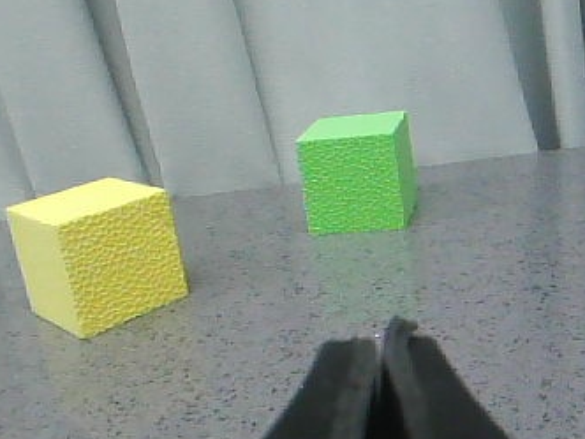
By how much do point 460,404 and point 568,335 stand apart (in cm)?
27.6

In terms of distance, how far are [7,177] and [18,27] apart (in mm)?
117

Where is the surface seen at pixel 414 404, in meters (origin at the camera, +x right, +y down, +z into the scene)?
(0.014, 0.021, 0.096)

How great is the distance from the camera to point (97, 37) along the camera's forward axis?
25.77 inches

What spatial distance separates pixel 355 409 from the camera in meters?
0.095

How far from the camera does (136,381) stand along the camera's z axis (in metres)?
0.385

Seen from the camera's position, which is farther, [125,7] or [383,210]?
[125,7]

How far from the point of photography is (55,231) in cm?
42.2

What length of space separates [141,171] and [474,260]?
1.019 ft

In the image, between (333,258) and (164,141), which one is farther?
(164,141)

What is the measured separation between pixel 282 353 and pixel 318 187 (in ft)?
0.512

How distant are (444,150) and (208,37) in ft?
0.628

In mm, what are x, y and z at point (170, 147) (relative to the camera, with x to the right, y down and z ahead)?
(-90, -54, 650)

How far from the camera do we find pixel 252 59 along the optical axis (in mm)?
642

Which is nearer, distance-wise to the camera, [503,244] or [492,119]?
[503,244]

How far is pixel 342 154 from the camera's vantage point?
50.7 centimetres

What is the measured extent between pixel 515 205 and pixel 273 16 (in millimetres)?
233

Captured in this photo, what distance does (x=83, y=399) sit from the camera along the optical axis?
0.378 metres

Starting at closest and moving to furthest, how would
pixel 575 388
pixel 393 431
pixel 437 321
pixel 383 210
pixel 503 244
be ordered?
pixel 393 431, pixel 575 388, pixel 437 321, pixel 503 244, pixel 383 210

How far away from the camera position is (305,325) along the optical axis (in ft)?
1.338

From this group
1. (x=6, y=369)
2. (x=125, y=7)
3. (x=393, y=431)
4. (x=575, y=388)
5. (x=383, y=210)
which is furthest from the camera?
(x=125, y=7)

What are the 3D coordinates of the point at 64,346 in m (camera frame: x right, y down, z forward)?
(-0.109, 0.061, 0.434)

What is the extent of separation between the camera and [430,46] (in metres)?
0.619
